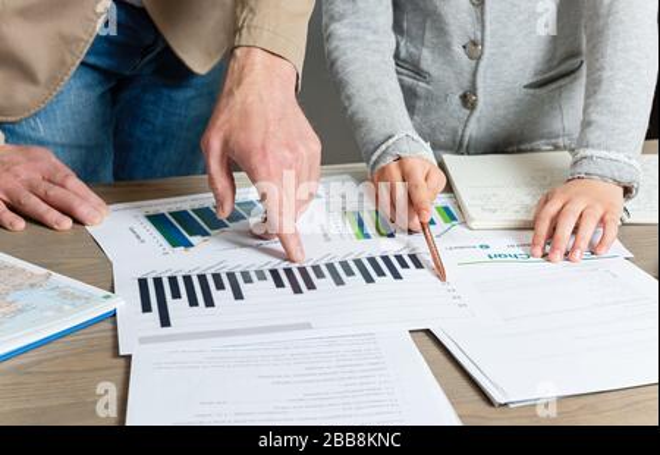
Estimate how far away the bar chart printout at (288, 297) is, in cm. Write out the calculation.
Edge pixels: (116, 315), (451, 286)
True span ~ 29.7 cm
Apparent span = sqrt((451 - 116)**2 + (315 - 286)**2) = 336 px
Focal length ~ 750 px
Depth = focal length * true span / apparent span = 750 * 29.7 / 336 = 66.3 cm
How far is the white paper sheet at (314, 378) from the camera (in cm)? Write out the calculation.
Edge pixels: (129, 378), (435, 378)
True span ~ 22.1 cm
Apparent span = 435 - 129 = 306 px
Depth = focal length * true span / apparent span = 750 * 22.1 / 306 = 54.2 cm
